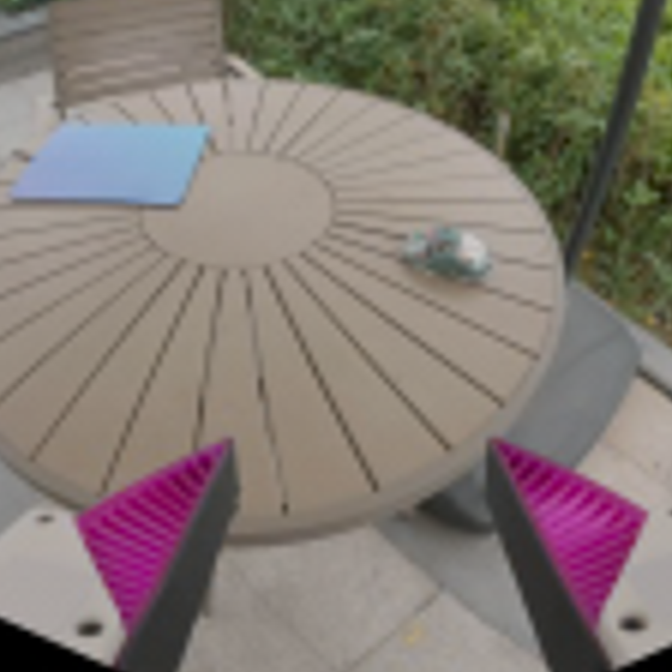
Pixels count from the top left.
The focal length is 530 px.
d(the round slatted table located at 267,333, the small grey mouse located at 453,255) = 218 mm
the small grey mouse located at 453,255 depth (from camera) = 556 mm
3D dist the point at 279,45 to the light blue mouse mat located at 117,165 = 2189 mm
